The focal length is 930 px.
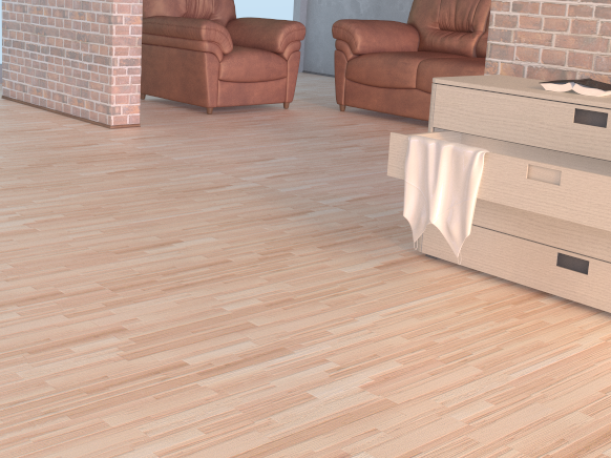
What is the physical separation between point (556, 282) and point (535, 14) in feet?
3.31

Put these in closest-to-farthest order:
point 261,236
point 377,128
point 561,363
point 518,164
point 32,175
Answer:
point 561,363 → point 518,164 → point 261,236 → point 32,175 → point 377,128

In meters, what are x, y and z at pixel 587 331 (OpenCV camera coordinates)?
(0.77, 0.28, 2.62)

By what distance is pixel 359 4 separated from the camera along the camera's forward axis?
28.6ft

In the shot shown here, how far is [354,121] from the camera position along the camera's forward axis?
20.5 feet

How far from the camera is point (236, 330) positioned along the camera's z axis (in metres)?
2.45

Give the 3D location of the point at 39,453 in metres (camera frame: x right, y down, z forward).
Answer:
(-0.51, 0.42, 1.78)

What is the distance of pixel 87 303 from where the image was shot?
257cm

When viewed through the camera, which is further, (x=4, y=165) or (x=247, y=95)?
(x=247, y=95)

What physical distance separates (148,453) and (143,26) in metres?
4.99

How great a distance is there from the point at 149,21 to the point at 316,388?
15.3 feet

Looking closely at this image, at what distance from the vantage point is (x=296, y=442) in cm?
189

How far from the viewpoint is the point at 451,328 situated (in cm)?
257

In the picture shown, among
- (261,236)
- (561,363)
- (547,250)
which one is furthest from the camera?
(261,236)

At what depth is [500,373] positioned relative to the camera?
2298mm

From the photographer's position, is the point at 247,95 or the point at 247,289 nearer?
the point at 247,289

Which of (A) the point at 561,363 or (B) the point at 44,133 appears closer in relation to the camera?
(A) the point at 561,363

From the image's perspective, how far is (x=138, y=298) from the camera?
2632 mm

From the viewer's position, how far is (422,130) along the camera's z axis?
19.7 ft

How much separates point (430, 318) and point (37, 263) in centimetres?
122

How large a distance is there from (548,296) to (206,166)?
2.07 metres

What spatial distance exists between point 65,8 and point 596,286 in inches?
156

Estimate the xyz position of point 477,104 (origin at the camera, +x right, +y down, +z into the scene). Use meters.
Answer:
(0.54, -0.39, 2.95)
